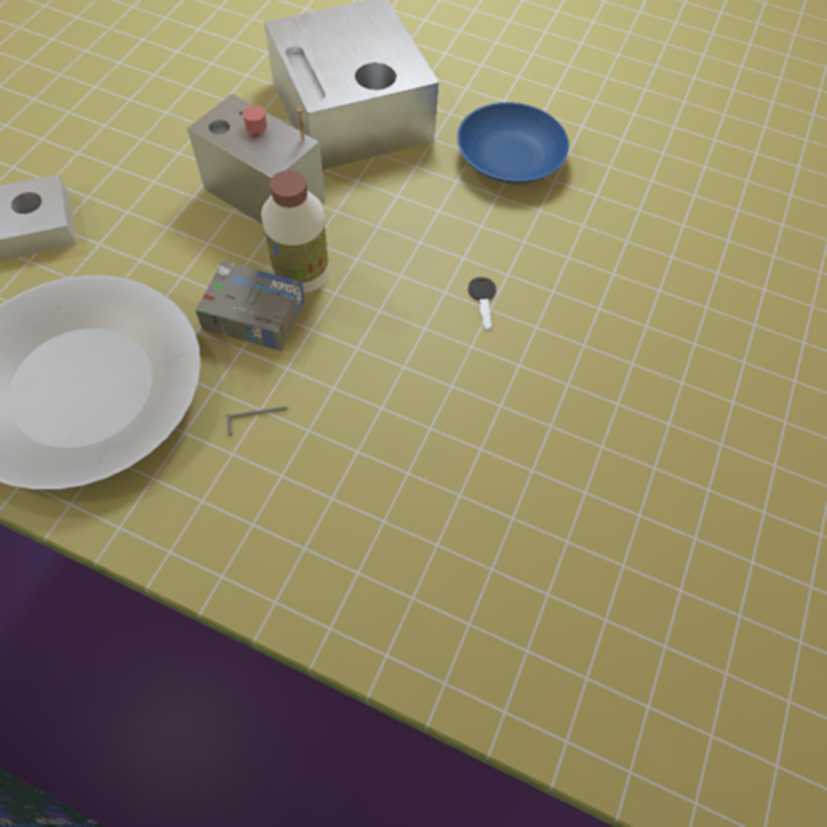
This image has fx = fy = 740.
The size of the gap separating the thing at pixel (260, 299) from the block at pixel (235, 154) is 0.066 metres.
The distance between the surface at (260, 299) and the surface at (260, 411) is 0.102 metres.
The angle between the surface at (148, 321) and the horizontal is 26°.
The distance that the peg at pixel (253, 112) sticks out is 0.015 metres.
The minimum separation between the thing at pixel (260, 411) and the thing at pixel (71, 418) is 0.032 metres.
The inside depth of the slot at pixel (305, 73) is 0.007 metres.
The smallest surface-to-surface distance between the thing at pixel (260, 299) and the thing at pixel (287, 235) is 0.006 metres.
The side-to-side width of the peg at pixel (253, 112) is 0.021 metres.
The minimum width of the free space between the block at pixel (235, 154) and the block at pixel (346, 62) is 0.026 metres.
